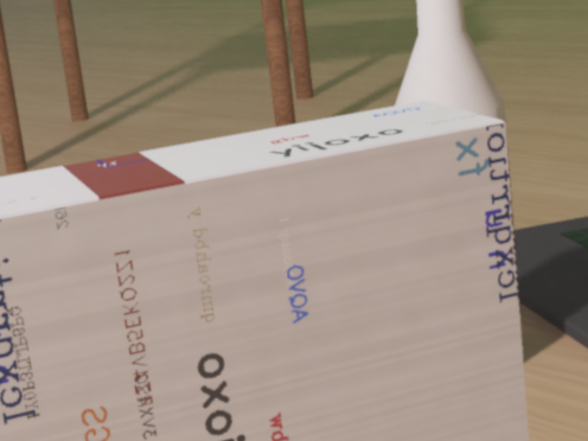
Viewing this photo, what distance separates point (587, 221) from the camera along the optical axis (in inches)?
46.74

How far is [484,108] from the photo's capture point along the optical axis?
842 mm

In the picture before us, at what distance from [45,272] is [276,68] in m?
1.375

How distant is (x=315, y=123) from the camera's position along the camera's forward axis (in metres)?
0.421

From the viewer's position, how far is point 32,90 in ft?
8.431

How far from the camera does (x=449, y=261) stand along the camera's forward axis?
395 millimetres

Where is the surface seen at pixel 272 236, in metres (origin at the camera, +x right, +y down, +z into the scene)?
(-0.006, 0.005, 0.372)

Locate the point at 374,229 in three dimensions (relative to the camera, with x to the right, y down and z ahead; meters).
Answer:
(0.024, 0.003, 0.384)

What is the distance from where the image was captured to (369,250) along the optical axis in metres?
0.385

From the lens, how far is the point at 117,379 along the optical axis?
365 mm

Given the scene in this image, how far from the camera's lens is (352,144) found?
0.383 m

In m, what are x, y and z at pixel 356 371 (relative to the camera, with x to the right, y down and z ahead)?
(0.019, 0.046, 0.391)

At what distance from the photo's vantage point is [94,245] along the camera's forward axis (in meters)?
0.354
